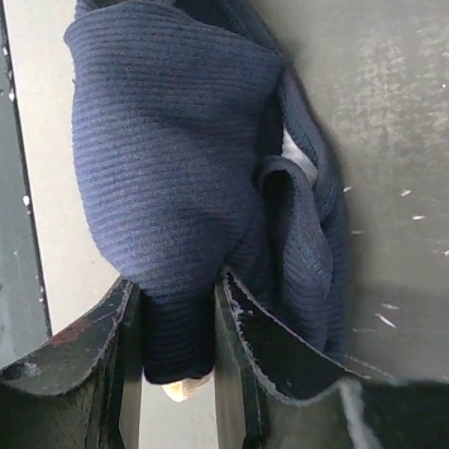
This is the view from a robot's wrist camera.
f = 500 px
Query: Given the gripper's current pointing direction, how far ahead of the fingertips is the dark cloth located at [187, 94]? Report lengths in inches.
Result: About 0.8 inches along the axis.
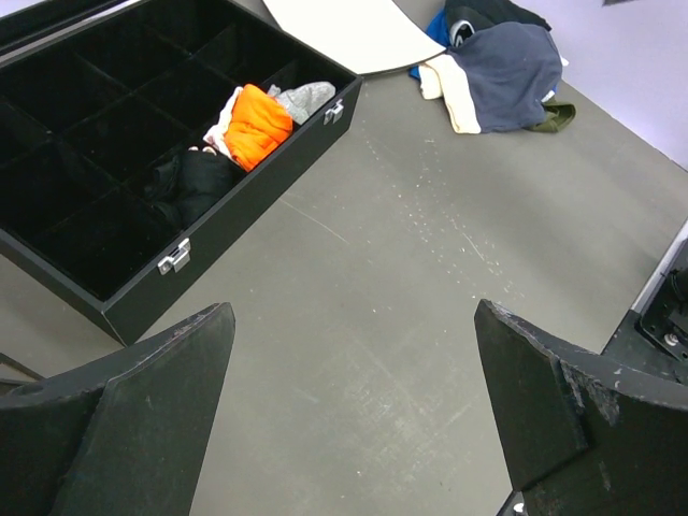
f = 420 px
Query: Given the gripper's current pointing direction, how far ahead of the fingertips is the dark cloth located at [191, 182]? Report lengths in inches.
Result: About 8.0 inches along the axis.
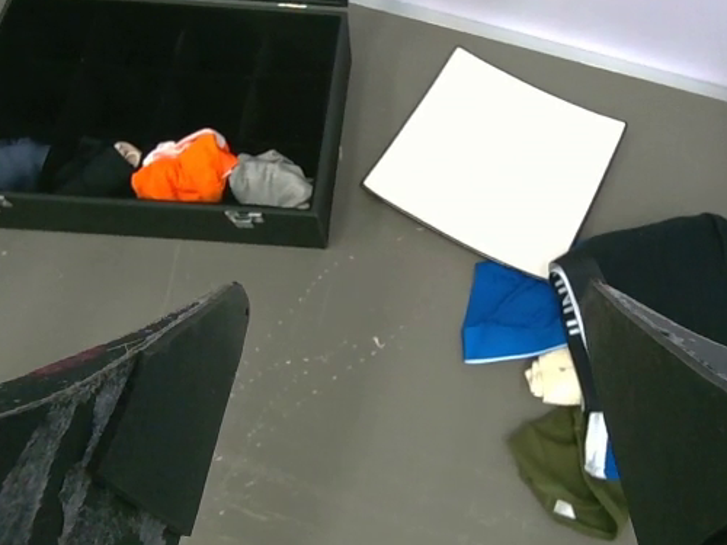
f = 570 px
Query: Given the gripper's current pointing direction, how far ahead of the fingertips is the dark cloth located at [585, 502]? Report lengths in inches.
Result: About 1.5 inches along the axis.
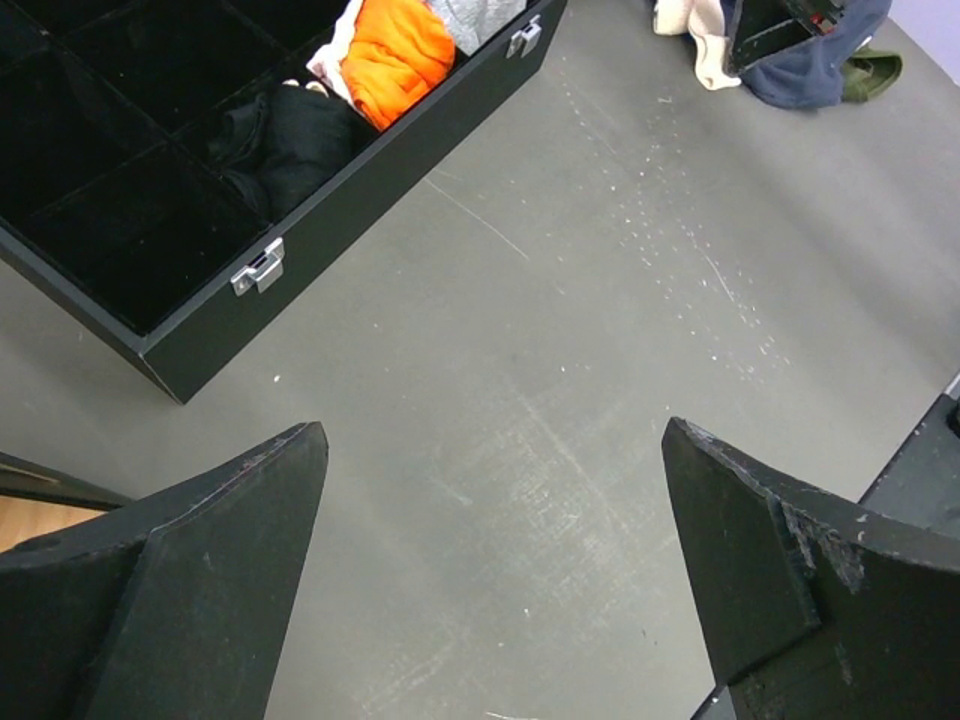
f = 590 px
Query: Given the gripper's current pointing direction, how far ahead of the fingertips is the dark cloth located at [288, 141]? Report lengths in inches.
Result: About 8.0 inches along the axis.
